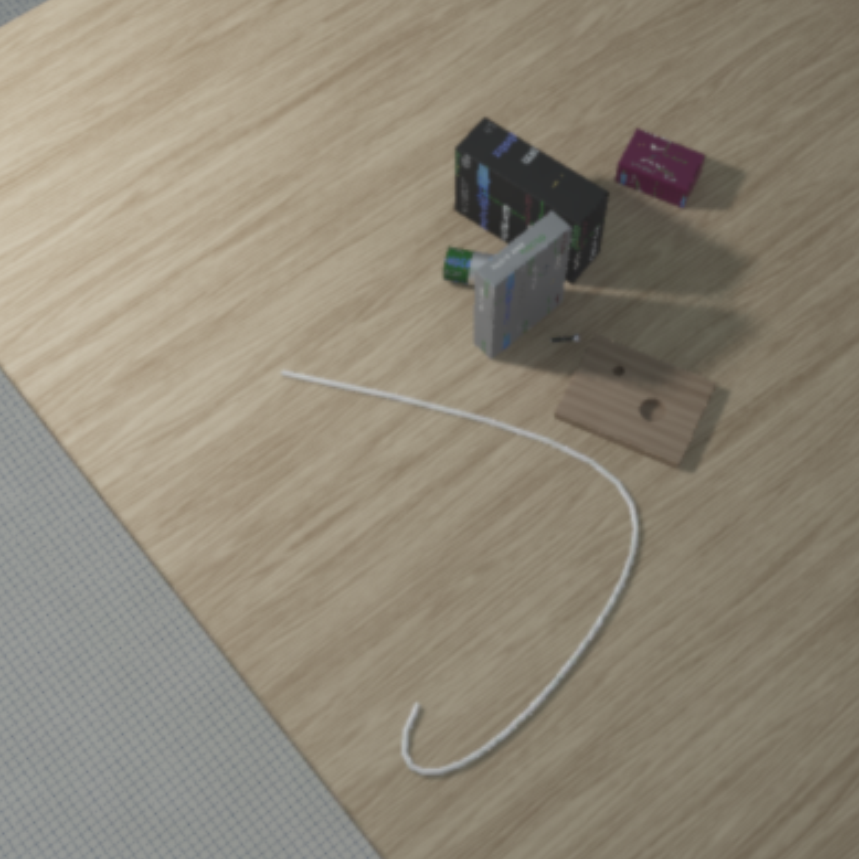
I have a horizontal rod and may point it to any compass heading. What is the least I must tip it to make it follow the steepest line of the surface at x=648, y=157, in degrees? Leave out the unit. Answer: 0
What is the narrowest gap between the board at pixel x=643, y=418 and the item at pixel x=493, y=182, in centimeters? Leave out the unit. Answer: 5.0
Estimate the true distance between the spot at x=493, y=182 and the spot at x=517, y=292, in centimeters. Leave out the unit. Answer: 9.9
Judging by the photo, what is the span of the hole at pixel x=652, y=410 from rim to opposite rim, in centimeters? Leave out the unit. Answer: 2.0
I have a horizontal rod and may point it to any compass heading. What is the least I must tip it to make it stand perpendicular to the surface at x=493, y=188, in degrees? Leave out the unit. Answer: 0
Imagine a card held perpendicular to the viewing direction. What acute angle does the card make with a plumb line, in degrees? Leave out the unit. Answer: 63
